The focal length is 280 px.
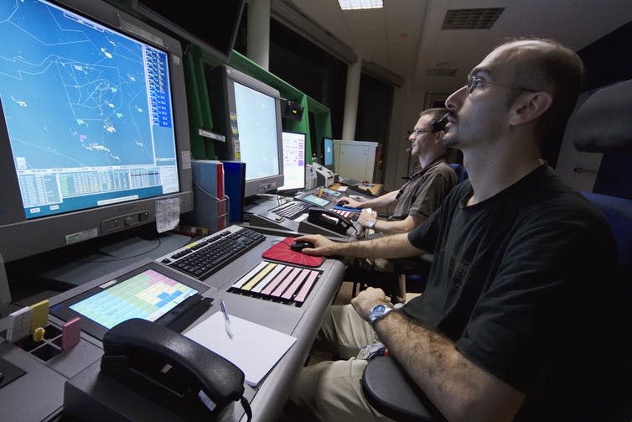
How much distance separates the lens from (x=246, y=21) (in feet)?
10.0

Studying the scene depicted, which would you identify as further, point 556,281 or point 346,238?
point 346,238

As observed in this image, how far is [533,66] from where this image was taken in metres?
0.78

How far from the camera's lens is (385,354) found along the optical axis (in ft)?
2.76

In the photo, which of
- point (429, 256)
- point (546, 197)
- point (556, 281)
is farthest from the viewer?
point (429, 256)

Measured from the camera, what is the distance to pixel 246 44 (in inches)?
121

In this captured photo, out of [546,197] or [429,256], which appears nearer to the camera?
[546,197]

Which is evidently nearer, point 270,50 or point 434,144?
point 434,144

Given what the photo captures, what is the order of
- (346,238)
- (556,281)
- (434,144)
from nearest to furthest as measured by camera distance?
1. (556,281)
2. (346,238)
3. (434,144)

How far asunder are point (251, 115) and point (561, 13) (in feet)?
13.5

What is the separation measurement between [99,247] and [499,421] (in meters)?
1.07

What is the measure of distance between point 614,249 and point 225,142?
1368mm

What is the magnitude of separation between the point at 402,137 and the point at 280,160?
6.21 m

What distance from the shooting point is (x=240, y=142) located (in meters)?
1.41

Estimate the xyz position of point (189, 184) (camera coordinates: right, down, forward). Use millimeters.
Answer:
(-477, -98, 1048)

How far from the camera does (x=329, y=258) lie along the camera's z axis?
3.26ft

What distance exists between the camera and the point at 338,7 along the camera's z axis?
365cm

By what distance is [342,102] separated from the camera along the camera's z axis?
5750 mm

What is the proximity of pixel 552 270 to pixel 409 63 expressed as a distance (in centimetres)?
623

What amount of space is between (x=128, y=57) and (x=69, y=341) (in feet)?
2.45

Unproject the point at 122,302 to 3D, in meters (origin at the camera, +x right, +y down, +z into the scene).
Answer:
(-0.39, 0.18, 0.56)

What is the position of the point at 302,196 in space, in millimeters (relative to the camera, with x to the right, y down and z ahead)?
(-99, -102, 1977)

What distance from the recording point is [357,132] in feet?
22.5
